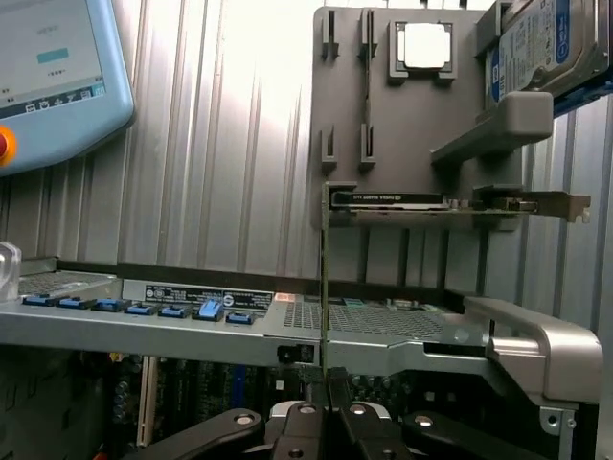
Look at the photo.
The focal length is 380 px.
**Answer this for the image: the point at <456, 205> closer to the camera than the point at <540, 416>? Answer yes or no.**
No

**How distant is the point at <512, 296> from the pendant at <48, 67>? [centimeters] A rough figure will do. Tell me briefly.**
About 49 cm, straight-line.

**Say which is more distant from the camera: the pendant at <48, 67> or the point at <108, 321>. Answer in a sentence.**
The pendant at <48, 67> is deeper.

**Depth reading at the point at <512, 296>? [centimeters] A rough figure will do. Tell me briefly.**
Roughly 37 cm from the viewpoint.

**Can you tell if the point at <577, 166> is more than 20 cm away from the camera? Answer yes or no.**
Yes

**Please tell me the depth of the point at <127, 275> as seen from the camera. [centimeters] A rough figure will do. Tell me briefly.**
Close to 35 cm.

